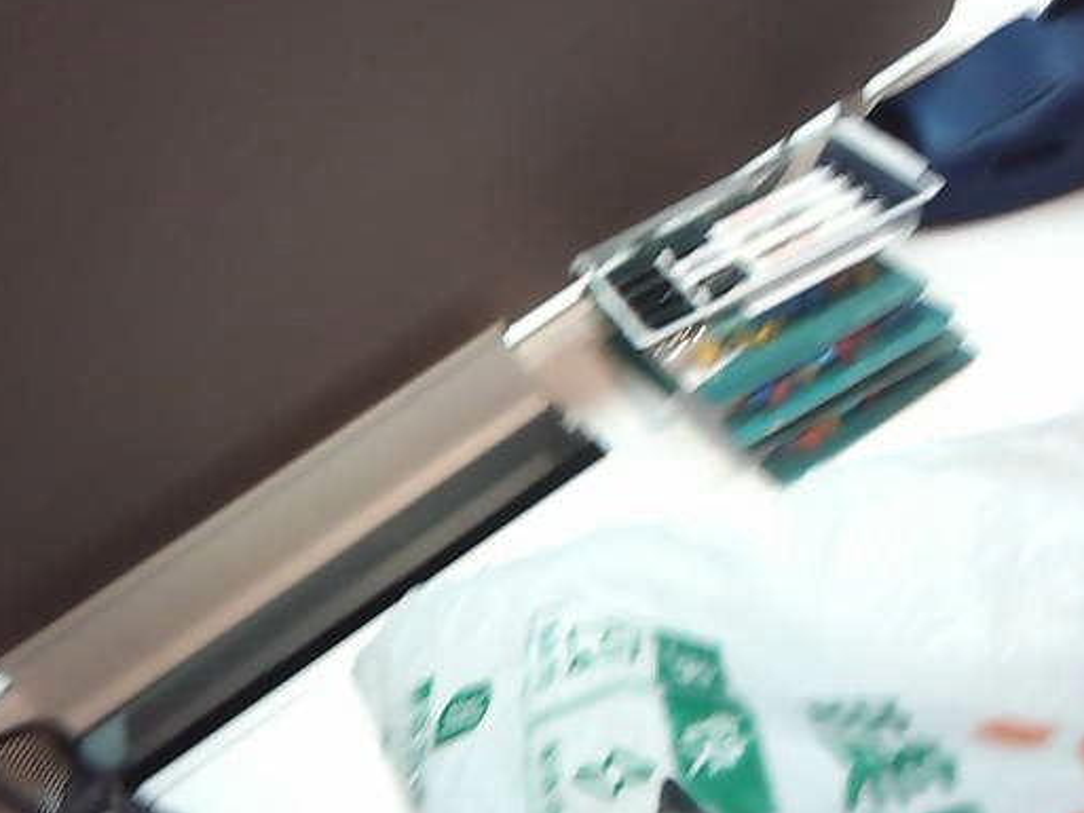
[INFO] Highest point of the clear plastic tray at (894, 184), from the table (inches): 3.5
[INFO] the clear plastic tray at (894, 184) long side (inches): 7.0
